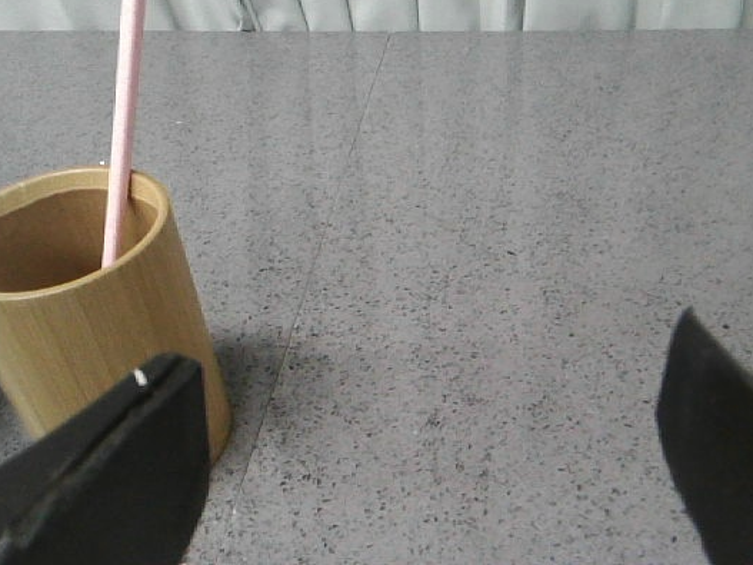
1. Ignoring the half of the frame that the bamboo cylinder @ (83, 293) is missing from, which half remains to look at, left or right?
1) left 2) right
1) left
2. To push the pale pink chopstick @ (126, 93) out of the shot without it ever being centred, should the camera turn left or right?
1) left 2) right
2) right
